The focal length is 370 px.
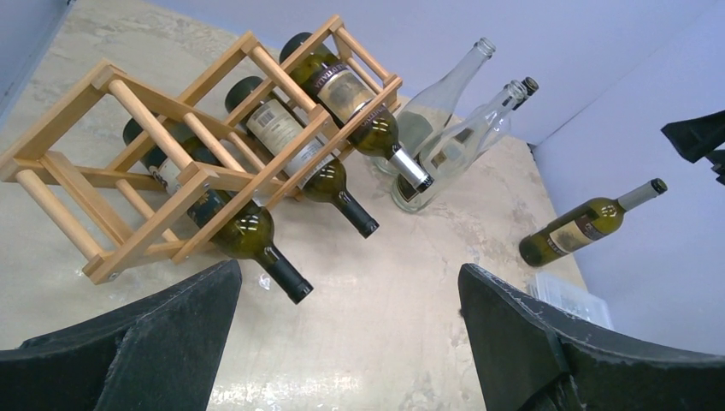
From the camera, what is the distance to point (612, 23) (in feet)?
2.69

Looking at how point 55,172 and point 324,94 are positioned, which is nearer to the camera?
point 55,172

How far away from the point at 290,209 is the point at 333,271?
12.2 cm

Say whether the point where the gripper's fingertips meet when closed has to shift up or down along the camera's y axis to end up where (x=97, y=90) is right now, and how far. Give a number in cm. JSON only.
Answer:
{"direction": "up", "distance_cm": 11.9}

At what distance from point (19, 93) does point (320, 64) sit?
1.317 feet

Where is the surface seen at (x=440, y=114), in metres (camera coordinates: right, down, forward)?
(0.128, -0.161, 0.641)

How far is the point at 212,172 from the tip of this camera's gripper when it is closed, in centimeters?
19.6

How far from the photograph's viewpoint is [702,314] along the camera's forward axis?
716 mm

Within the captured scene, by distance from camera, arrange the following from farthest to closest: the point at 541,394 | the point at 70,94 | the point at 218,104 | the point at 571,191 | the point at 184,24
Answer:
the point at 571,191, the point at 184,24, the point at 218,104, the point at 70,94, the point at 541,394

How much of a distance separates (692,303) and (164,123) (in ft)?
3.21

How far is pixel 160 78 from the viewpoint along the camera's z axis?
0.61 m

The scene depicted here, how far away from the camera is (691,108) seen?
805mm

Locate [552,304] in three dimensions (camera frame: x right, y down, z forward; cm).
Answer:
(37.6, 19.7, 74.2)

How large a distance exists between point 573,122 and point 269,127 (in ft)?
3.01

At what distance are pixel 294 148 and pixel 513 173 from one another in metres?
0.76

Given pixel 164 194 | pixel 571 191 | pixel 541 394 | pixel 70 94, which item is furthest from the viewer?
pixel 571 191

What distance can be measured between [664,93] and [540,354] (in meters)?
1.06

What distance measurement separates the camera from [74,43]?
0.56 meters

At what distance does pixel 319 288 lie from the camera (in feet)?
1.80

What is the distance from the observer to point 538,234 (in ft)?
2.62

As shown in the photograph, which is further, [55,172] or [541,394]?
[55,172]

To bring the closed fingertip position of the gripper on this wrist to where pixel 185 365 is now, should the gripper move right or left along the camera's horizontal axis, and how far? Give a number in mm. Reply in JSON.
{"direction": "left", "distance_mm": 43}

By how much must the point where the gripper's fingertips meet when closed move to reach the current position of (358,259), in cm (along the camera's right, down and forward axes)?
(-0.7, 6.1, 46.2)

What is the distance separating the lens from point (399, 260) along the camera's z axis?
64.9 centimetres

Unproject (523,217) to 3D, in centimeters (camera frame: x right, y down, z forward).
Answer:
(38.5, 2.4, 90.4)

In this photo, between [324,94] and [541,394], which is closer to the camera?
[541,394]

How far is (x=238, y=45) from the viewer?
0.39 m
